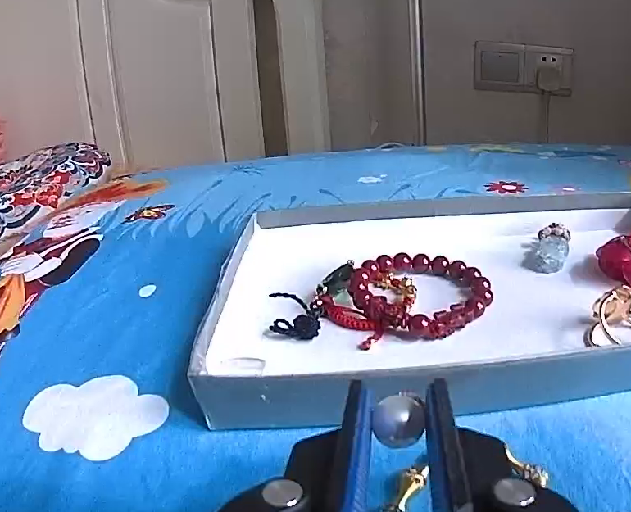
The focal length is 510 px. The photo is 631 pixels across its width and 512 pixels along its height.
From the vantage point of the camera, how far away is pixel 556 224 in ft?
1.052

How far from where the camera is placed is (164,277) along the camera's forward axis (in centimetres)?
35.0

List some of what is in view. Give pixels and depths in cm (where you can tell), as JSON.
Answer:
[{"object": "round pearl", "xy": [398, 420], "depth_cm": 11.2}, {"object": "pale blue stone charm", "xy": [549, 251], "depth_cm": 29.4}, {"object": "gold clover ring", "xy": [627, 315]}, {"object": "red bead bracelet", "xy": [429, 296]}]

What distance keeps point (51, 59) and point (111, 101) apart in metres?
0.202

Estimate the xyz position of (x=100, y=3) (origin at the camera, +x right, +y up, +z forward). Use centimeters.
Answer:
(-45.8, 50.8, 87.6)

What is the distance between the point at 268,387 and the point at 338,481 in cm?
12.7

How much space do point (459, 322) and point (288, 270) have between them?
0.391 feet

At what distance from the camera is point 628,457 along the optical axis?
0.166 m

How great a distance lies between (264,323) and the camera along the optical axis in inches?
10.96

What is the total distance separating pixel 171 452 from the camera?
0.679 feet

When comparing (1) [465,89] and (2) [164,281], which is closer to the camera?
(2) [164,281]

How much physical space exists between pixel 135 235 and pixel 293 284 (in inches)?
7.18

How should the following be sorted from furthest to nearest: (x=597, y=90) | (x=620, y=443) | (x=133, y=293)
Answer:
(x=597, y=90)
(x=133, y=293)
(x=620, y=443)

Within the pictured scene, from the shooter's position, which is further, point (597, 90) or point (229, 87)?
point (229, 87)

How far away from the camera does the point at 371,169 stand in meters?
0.501

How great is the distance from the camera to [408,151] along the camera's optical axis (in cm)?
54.3

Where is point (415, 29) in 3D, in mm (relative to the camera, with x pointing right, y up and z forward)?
(147, 357, 729)

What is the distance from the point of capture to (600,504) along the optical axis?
151mm
